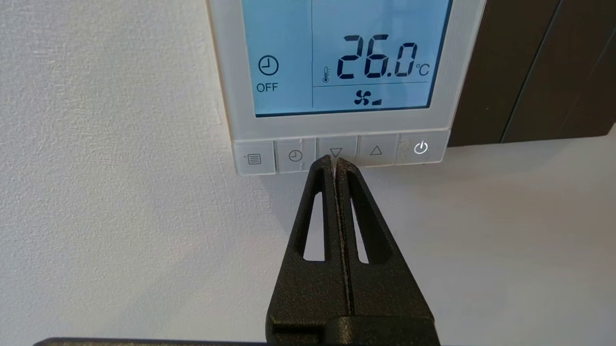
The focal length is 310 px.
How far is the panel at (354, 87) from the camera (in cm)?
10.6
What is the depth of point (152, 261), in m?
0.165
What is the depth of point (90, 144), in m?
0.125
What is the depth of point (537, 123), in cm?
13.2
